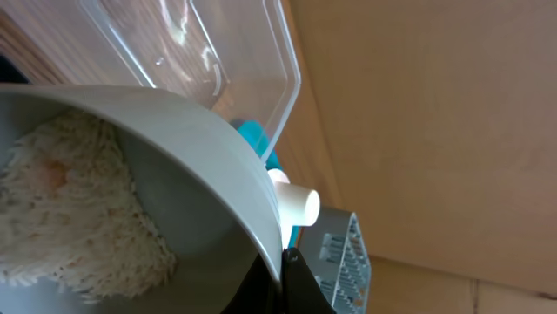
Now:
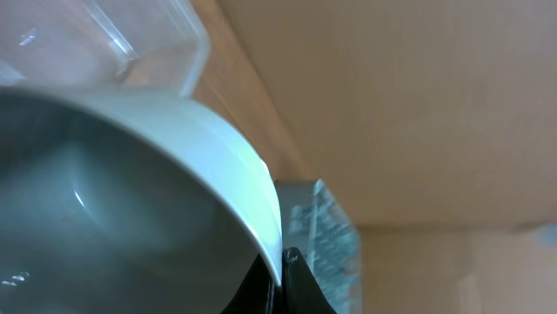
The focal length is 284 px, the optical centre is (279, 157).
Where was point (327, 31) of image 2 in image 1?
[396, 77]
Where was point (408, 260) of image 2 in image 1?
[416, 303]
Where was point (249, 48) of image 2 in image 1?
[315, 76]
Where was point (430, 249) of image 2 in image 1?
[440, 297]
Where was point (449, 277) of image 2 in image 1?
out of view
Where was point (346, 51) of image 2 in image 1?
[409, 97]
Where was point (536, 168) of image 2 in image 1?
out of view
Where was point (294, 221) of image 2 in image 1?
[324, 247]
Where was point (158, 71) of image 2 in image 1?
[249, 98]
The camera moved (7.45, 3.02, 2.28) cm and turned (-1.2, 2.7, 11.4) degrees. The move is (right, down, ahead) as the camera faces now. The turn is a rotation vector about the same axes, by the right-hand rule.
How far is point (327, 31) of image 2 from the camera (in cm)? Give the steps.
In image 1: (396, 77)
Lens distortion: small
Without the rotation = (396, 77) rotated by (1.2, -2.7, -11.4) degrees = (363, 52)
Disparity in x = 363 - 327 = 36 px
Pixels from centre = 363 - 279 = 84 px
Depth = (focal length · move right - pixels from centre · move ahead) / disparity = (284 · 7.45 - 84 · 2.28) / 36 = (2115.8 - 191.52) / 36 = 1924.28 / 36 = 53.5 cm
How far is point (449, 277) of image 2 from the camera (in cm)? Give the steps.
In image 1: out of view, so can't triangulate
Depth ≈ 104.4 cm
